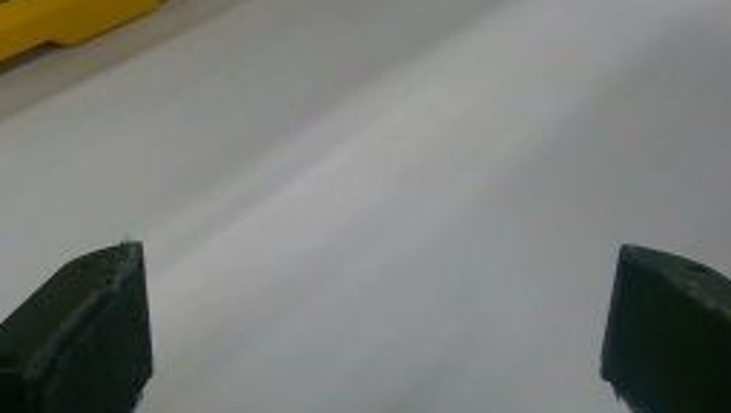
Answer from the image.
true distance point <325, 87> to point <207, 268>	0.113 metres
true distance point <356, 388> to point <270, 21>	0.201 metres
true distance point <494, 64> to point <703, 253>	0.134 metres
point <325, 87> depth value	0.301 metres
point <703, 253> range from camera	0.270 metres
